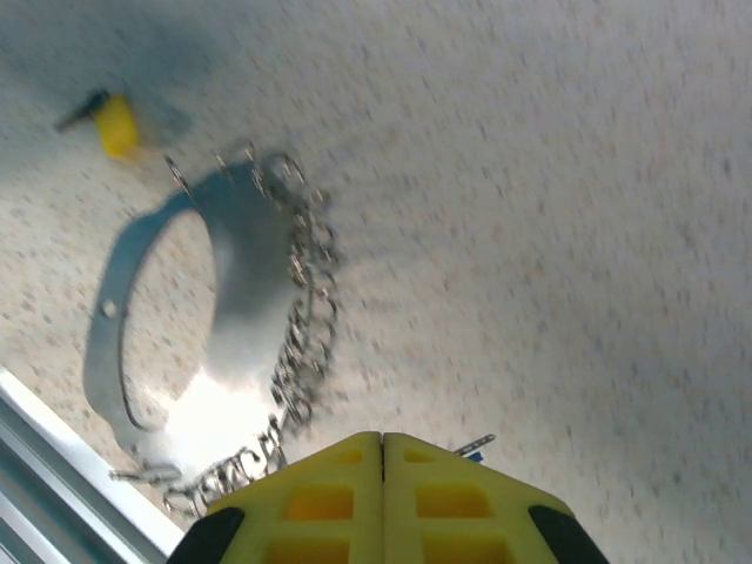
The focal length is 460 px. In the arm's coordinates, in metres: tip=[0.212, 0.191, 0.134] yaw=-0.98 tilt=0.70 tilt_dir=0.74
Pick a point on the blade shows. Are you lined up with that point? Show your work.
Blade shows: at (476, 445)
Going straight down, the gripper lands at: (418, 422)
Gap right in the image ≈ 0.025 m
Gap up in the image ≈ -0.011 m
Image right, in the arm's axes = (cos(yaw), sin(yaw)) = (cos(-0.98), sin(-0.98)) = (0.557, -0.830)
Image up, in the arm's axes = (-sin(yaw), cos(yaw)) = (0.830, 0.557)
Move = gap right × image right + gap up × image up = 0.025 × (0.557, -0.830) + (-0.011) × (0.830, 0.557) = (0.005, -0.027) m
New position = tip + move = (0.212, 0.191) + (0.005, -0.027) = (0.217, 0.164) m
Distance to move = √(0.005² + (-0.027)²) = 0.027 m
Lined up (within 0.02 m)? 0.027 ≥ 0.02, so no
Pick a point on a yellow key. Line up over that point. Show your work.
Yellow key: at (114, 123)
Going straight down, the gripper lands at: (418, 422)
Gap right in the image ≈ -0.164 m
Gap up in the image ≈ 0.162 m
Image right, in the arm's axes = (cos(yaw), sin(yaw)) = (cos(-0.98), sin(-0.98)) = (0.557, -0.830)
Image up, in the arm's axes = (-sin(yaw), cos(yaw)) = (0.830, 0.557)
Move = gap right × image right + gap up × image up = -0.164 × (0.557, -0.830) + 0.162 × (0.830, 0.557) = (0.043, 0.226) m
New position = tip + move = (0.212, 0.191) + (0.043, 0.226) = (0.255, 0.417) m
Distance to move = √(0.043² + 0.226²) = 0.230 m
Already lined up (within 0.02 m)? 0.230 ≥ 0.02, so no
